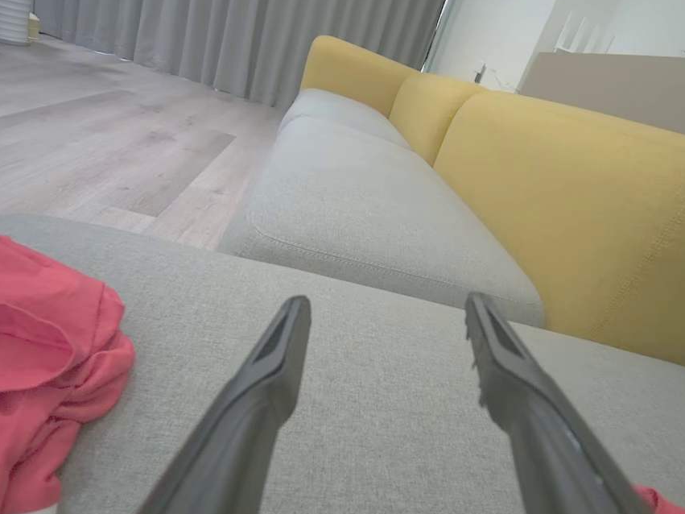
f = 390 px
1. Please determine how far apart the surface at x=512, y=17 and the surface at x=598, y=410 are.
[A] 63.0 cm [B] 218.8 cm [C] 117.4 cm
B
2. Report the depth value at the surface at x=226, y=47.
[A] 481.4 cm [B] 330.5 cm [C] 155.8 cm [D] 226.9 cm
B
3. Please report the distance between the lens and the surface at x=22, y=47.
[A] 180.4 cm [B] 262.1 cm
B
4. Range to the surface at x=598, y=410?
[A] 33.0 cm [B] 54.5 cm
A
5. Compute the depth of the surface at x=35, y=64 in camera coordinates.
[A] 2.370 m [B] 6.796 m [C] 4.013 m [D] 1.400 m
A
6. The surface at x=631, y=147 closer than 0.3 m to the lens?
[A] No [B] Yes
A
